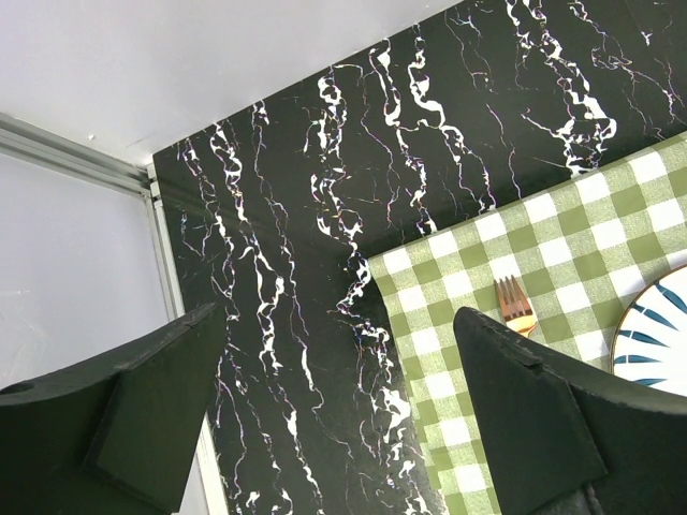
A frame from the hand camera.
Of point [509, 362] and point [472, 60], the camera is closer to point [509, 362].
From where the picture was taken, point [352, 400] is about 0.466m away.
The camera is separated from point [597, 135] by 0.420m.
